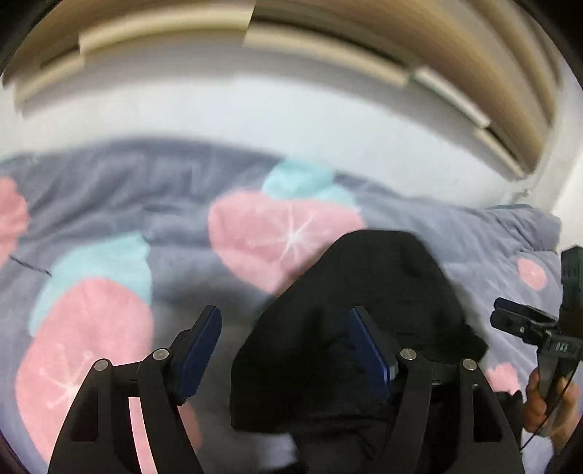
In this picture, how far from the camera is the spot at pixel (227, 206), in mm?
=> Roughly 271 mm.
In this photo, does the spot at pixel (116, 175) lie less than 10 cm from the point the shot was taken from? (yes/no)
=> no
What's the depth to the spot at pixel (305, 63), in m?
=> About 0.227 m from the camera.
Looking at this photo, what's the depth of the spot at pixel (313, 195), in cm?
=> Somewhere near 31.9 cm.
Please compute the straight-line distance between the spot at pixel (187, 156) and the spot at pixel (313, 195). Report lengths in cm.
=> Close to 19.4 cm.
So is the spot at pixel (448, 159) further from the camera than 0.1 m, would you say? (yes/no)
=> yes
